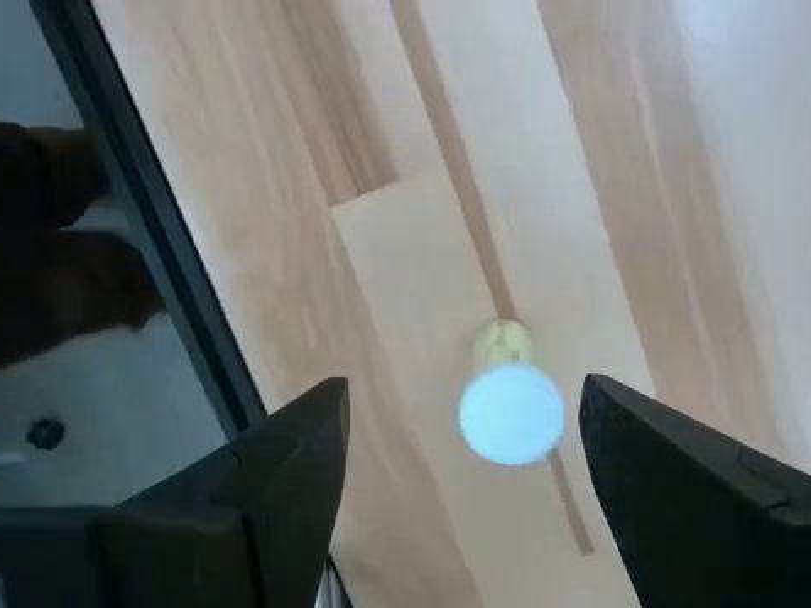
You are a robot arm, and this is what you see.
<question>Right or left: which way to slide the gripper toward the greenish bottle at (511, 411)?</question>
<answer>Right.</answer>
<question>Please report the distance between the lens and the greenish bottle at (511, 411).</question>
<answer>13.4 centimeters.</answer>
